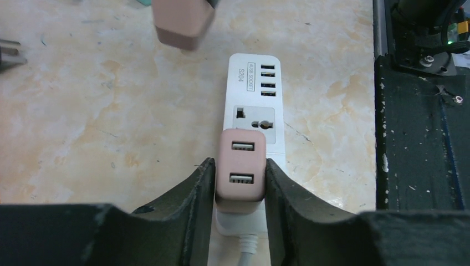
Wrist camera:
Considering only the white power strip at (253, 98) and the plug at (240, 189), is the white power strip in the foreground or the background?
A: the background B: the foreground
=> A
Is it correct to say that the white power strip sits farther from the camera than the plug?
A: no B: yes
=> B
